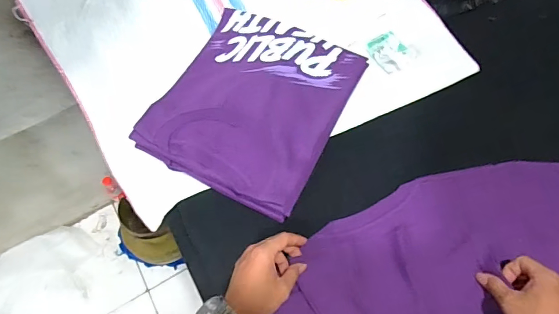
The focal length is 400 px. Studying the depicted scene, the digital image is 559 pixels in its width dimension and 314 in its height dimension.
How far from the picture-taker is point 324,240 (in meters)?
0.612

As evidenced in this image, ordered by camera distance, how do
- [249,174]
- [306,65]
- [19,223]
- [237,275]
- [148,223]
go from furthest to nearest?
[19,223] > [148,223] > [306,65] > [249,174] > [237,275]

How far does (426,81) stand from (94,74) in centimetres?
63.8

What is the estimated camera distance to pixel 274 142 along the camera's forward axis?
24.94 inches

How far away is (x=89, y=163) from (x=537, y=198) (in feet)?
3.852

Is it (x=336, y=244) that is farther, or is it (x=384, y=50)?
(x=384, y=50)

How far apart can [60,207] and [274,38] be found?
42.80 inches

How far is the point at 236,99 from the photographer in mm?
666

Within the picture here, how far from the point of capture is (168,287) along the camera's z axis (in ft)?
4.465

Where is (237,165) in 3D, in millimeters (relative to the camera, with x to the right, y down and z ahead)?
(-66, 13, 617)

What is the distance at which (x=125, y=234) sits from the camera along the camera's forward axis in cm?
125.1

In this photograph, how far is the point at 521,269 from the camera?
549 millimetres

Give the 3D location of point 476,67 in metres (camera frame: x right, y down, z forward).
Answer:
(0.355, -0.163, 0.730)

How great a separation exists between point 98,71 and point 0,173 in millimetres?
558

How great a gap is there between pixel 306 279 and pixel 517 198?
1.162 feet

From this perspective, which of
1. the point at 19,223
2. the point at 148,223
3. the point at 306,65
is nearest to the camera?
the point at 306,65

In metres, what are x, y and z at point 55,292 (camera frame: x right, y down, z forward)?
(-0.758, 0.459, 1.343)

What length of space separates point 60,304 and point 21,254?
23.3 centimetres

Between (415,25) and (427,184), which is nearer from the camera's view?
(427,184)

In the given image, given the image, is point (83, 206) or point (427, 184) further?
point (83, 206)

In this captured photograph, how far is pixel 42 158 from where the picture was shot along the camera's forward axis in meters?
1.140

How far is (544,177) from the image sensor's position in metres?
0.657

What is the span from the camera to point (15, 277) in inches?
53.41
